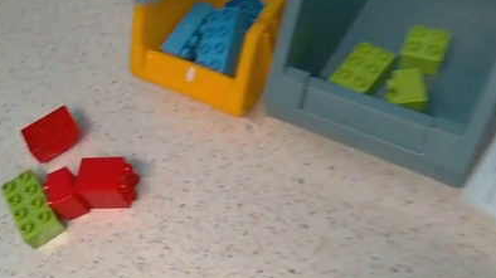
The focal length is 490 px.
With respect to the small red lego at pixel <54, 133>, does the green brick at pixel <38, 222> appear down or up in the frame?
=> Down.
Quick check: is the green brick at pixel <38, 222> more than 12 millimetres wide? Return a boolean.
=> True
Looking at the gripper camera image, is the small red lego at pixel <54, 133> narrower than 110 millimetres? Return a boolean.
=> True
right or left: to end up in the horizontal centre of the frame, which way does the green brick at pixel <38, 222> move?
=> Right.
